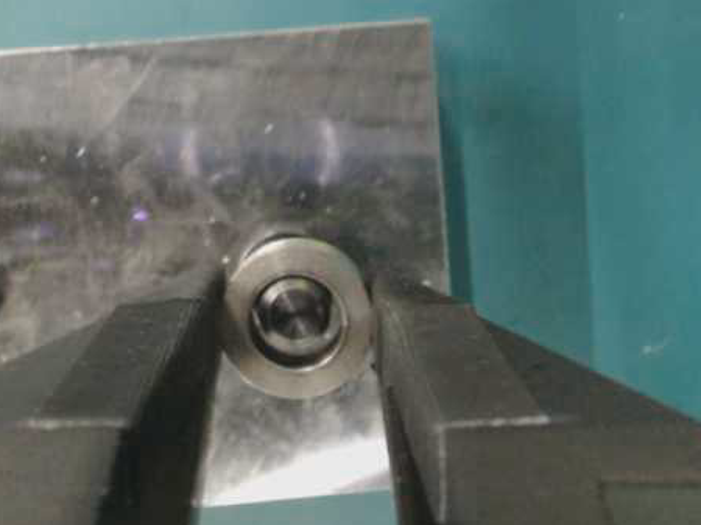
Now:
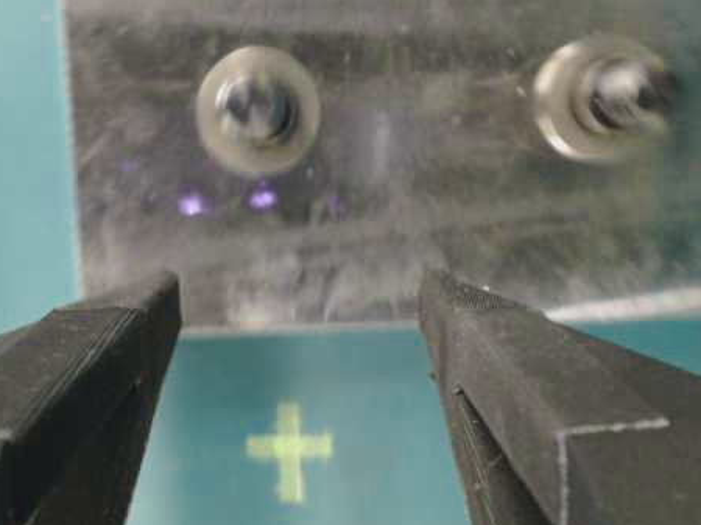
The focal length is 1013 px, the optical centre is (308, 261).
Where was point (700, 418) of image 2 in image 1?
on the gripper
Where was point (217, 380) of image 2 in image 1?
out of view
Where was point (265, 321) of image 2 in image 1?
out of view
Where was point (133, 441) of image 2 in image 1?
on the gripper
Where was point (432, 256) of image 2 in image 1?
hidden
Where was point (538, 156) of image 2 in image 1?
hidden
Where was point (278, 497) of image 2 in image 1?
out of view
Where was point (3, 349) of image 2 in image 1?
on the gripper
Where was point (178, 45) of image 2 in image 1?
out of view
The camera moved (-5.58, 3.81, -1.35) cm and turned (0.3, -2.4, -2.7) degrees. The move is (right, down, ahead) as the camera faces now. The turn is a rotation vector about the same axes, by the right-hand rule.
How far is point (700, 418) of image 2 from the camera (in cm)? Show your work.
In image 1: it moves with the camera, so can't triangulate
Depth by eye ≈ 9.1 cm
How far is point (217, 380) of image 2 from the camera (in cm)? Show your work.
In image 1: out of view, so can't triangulate
Depth by eye ≈ 26.0 cm
